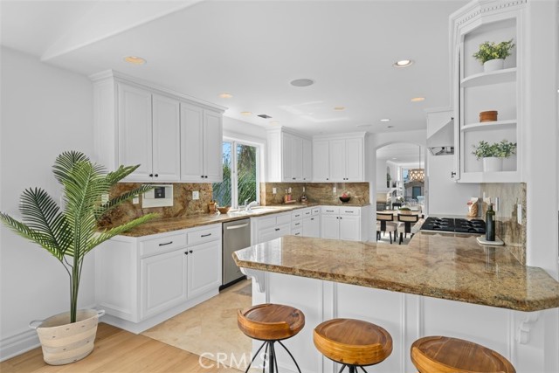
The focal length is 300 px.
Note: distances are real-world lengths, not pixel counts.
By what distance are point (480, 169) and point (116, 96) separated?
3.07 meters

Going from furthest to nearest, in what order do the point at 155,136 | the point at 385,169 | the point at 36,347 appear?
the point at 385,169 → the point at 155,136 → the point at 36,347

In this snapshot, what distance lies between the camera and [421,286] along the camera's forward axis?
129 centimetres

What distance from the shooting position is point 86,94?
2.97m

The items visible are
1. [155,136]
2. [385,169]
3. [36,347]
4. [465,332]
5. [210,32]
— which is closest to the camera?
[465,332]

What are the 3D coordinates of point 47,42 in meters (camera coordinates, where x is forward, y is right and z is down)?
(2.43, -1.87, -1.16)

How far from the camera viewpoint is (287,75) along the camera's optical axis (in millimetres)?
2936

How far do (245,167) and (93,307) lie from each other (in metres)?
3.17

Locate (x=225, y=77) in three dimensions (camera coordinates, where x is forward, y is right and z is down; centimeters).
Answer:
(299, -53, -108)

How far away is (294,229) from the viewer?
210 inches

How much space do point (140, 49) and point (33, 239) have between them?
1648 millimetres

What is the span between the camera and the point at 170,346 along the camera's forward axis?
2.53 m

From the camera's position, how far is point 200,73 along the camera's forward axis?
9.51 ft

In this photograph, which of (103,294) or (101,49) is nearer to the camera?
(101,49)

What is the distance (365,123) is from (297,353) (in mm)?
4255

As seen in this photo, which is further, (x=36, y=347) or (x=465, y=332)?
(x=36, y=347)

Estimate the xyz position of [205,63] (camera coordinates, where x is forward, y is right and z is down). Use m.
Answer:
(2.65, -0.65, -1.08)

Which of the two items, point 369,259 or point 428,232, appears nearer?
point 369,259

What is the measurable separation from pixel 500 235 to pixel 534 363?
52.7 inches

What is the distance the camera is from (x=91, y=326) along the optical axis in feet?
7.80

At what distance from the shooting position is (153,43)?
2.27m

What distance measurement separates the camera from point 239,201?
5254 millimetres

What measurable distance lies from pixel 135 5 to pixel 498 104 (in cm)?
235
